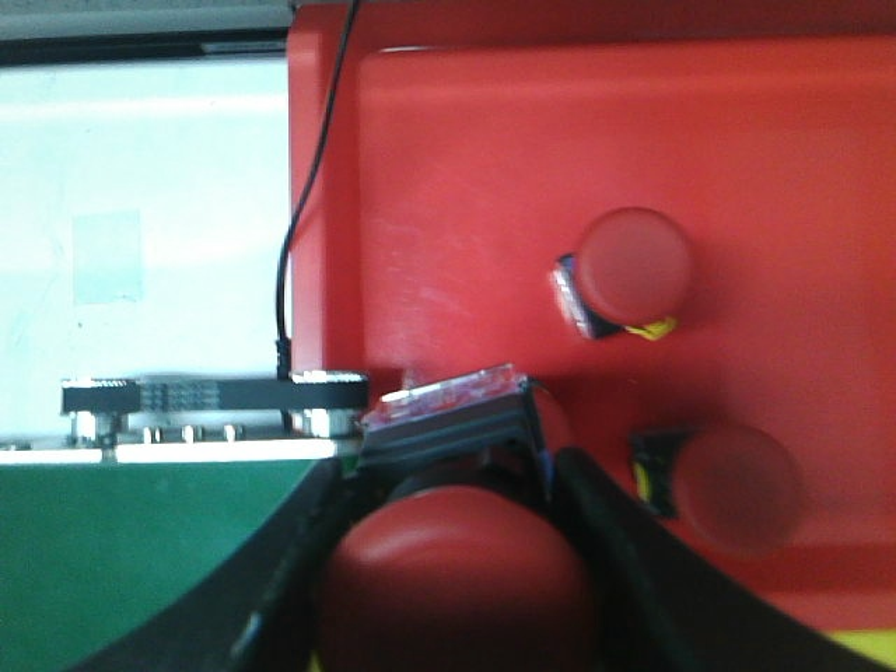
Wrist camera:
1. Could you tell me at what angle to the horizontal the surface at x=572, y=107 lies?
0°
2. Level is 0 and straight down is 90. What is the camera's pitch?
84°
